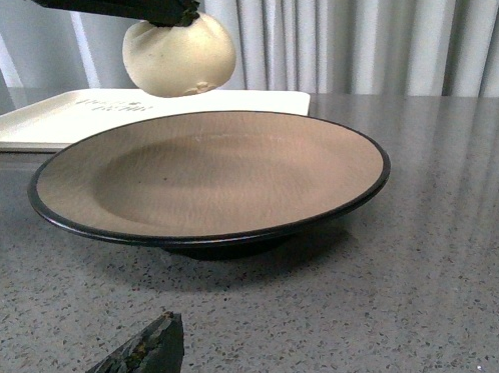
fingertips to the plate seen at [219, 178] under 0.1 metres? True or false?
False

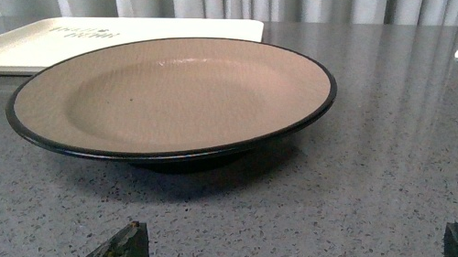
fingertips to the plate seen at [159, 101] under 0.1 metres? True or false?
False

